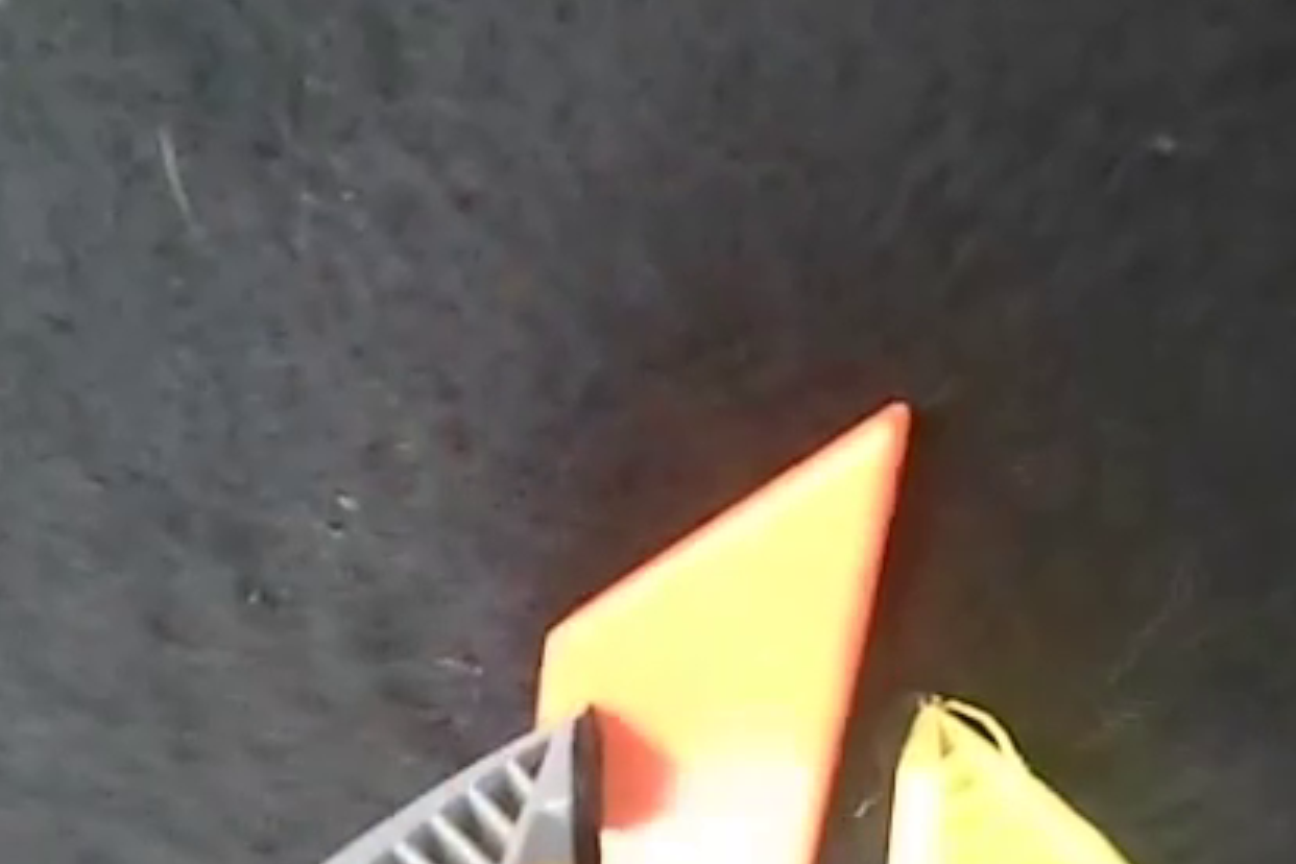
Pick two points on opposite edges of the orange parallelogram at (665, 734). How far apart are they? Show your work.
Physical span: about 2.8 cm
Endpoints: (541, 707), (837, 772)
Apparent span = sqrt((837 - 541)^2 + (772 - 707)^2) = 303 px
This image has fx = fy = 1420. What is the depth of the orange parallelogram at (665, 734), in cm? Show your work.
Distance = focal length * physical span / apparent span = 1420 * 2.8 / 303 = 13.1 cm
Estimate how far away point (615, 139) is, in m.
0.11
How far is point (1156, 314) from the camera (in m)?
0.11
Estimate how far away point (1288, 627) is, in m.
0.12
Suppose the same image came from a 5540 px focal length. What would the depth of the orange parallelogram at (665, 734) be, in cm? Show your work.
Distance = focal length * physical span / apparent span = 5540 * 2.8 / 303 = 51.2 cm
